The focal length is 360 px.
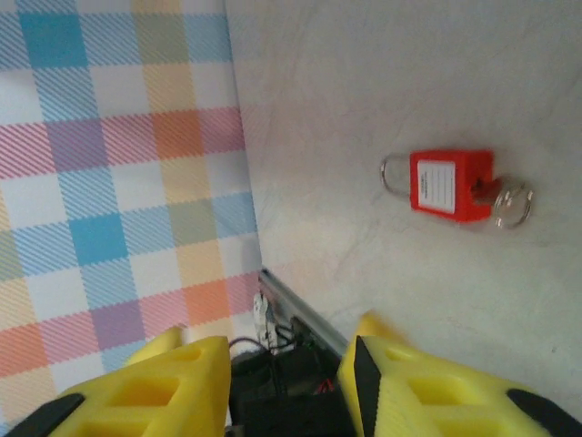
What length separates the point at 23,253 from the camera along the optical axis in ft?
2.04

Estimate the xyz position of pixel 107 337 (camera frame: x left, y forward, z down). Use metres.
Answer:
(0.348, 0.689, 0.228)

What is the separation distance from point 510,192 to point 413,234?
89mm

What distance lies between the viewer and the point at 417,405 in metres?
0.06

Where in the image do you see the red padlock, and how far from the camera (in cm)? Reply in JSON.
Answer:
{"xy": [450, 185], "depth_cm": 19.8}

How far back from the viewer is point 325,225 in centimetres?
41.4

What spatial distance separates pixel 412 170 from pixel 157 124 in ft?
1.87

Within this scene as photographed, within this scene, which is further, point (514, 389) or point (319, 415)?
point (319, 415)

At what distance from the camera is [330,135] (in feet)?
1.18

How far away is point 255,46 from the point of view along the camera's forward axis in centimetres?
52.6

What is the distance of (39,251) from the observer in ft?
2.07

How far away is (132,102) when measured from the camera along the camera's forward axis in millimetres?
652

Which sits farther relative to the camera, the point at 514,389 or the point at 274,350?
the point at 274,350

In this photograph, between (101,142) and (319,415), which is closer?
(319,415)

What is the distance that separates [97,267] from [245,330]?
1.075 ft

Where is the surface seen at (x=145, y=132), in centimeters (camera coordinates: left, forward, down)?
(26.5, 66.6, -16.3)

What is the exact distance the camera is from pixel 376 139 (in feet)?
0.95

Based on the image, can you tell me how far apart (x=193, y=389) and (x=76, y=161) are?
684 millimetres
